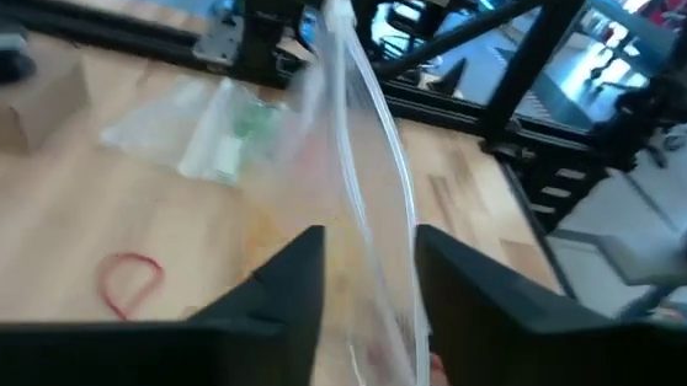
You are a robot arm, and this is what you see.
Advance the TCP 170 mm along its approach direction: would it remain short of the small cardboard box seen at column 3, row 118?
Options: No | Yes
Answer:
Yes
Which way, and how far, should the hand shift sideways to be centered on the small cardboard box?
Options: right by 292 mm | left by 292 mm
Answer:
left by 292 mm
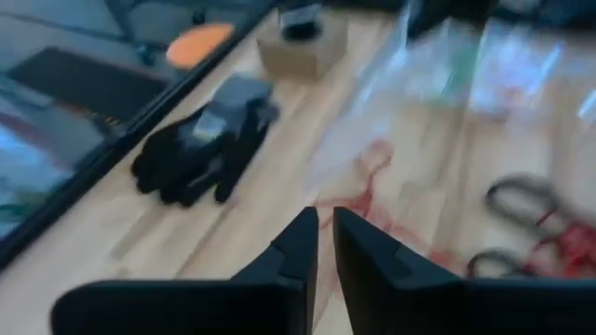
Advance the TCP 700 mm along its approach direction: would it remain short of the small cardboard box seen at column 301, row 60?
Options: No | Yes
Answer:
No
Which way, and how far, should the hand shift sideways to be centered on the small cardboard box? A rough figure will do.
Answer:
left by 10 mm
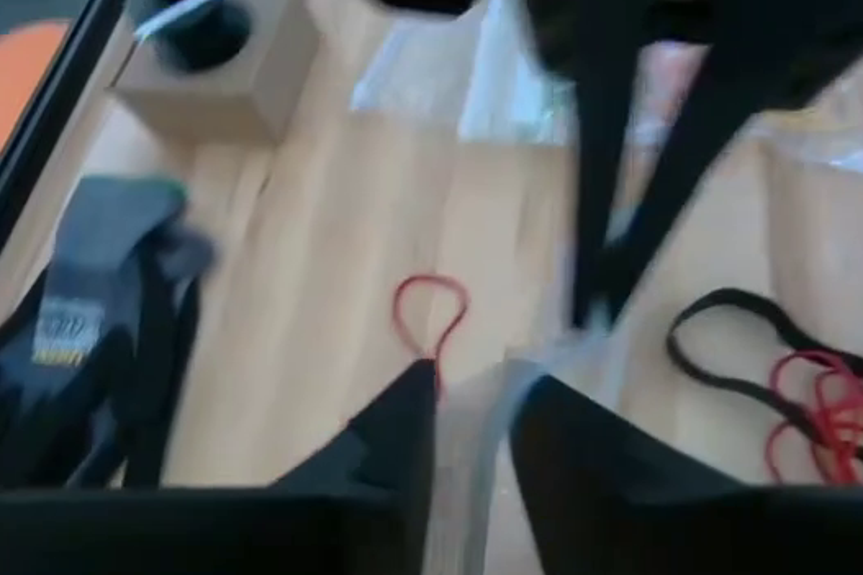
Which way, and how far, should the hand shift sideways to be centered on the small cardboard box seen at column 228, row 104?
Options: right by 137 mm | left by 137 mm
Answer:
left by 137 mm
